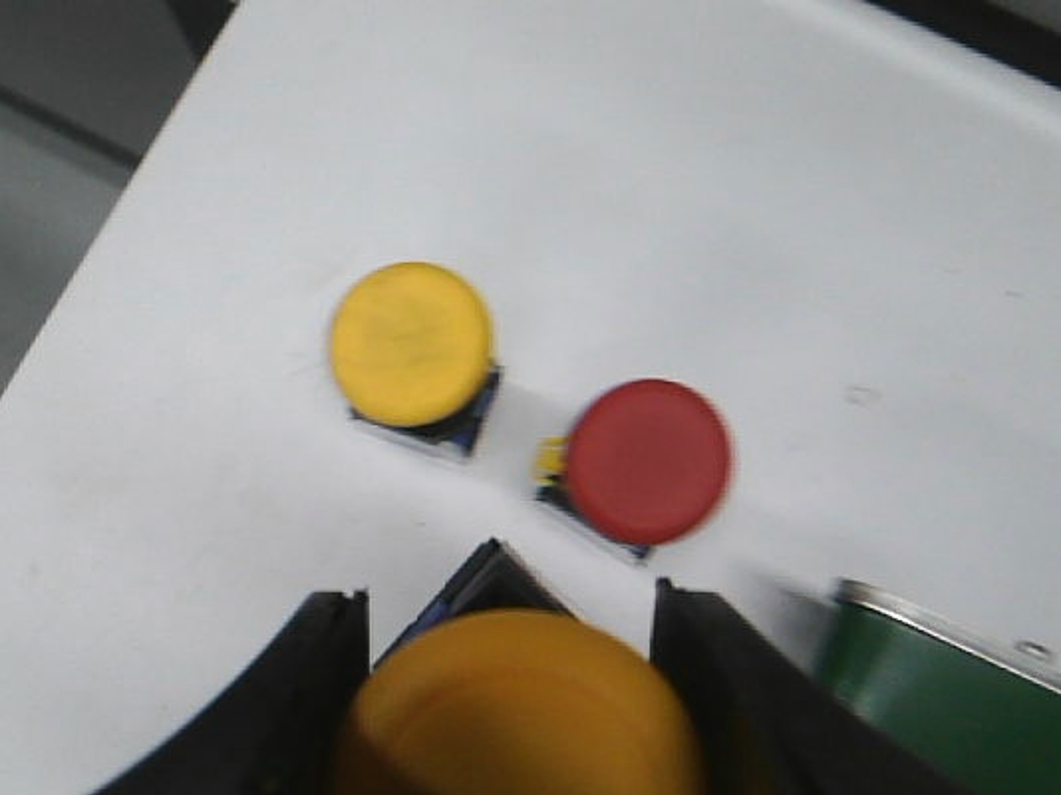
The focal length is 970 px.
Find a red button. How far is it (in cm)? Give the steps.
Location: (648, 448)
Edges: (588, 521), (706, 403)
Size in pixels = √((706 - 588)² + (521 - 403)²) = 167 px
Actual size ≈ 3.7 cm
Depth = focal length · actual size / size in pixels = 970 · 3.7 / 167 = 21.5 cm
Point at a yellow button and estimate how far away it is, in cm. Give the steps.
Location: (410, 326)
Edges: (411, 263), (411, 426)
Size in pixels = 426 - 263 = 163 px
Actual size ≈ 3.7 cm
Depth = focal length · actual size / size in pixels = 970 · 3.7 / 163 = 22.0 cm
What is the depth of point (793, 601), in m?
0.28
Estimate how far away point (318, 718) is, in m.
0.10
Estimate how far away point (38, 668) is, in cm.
27.8
